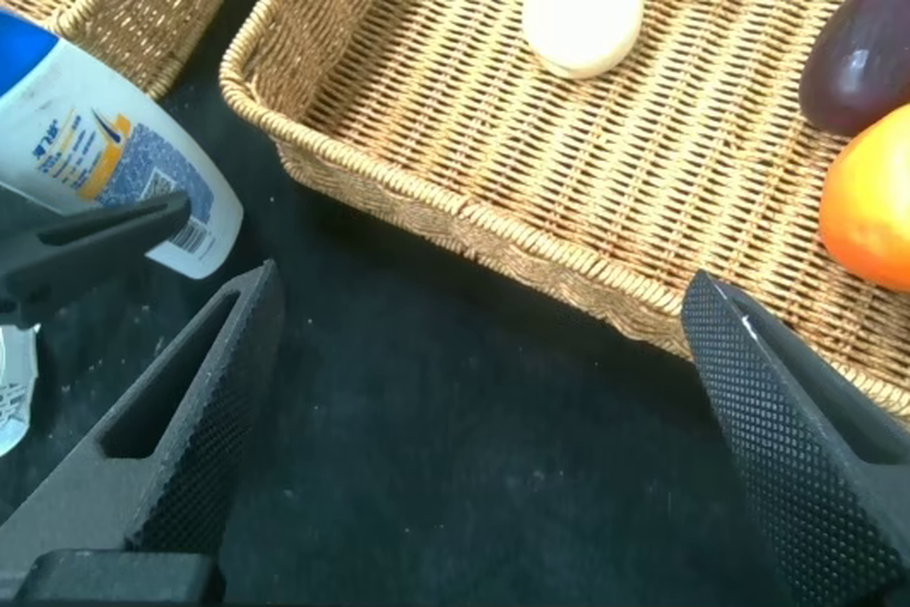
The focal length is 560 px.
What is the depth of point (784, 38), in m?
0.277
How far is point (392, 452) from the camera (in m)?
0.266
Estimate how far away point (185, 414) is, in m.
0.086
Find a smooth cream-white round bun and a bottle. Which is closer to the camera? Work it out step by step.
Smooth cream-white round bun: pixel (579, 31), depth ≈ 26.5 cm
Bottle: pixel (17, 105), depth ≈ 17.3 cm
Depths: 17.3 < 26.5
Closer to the camera: bottle
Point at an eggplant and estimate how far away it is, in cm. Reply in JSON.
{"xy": [883, 36], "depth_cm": 22.3}
